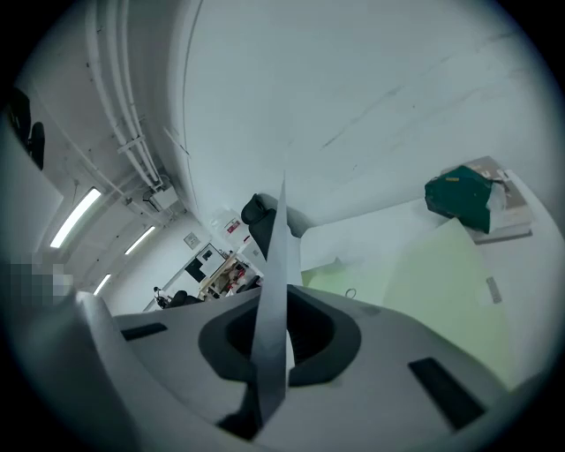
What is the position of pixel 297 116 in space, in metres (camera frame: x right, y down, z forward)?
(0.051, -0.424, 0.443)

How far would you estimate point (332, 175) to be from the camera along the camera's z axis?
53.5 centimetres

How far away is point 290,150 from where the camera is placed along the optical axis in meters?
0.574

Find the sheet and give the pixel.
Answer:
[274,291]

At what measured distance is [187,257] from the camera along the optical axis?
5101 millimetres

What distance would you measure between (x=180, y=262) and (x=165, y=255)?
72.6 centimetres

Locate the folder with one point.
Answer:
(424,282)

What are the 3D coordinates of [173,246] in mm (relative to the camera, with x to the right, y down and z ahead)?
(-4791, 975, 4785)

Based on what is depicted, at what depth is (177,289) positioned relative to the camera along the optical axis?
466.2 cm

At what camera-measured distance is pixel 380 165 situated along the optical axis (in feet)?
1.267

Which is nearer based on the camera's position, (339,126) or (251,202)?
(339,126)

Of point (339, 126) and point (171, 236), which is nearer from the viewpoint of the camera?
point (339, 126)

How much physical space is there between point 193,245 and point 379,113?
6.754m

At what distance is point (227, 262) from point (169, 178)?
8.462ft

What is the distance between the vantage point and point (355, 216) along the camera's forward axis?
1.952 feet

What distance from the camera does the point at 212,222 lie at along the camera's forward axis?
4.842 feet

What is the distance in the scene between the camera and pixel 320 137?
0.455 metres

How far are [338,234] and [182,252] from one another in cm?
658.7

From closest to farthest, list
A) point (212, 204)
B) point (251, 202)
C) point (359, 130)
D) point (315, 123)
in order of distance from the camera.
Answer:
point (359, 130), point (315, 123), point (251, 202), point (212, 204)
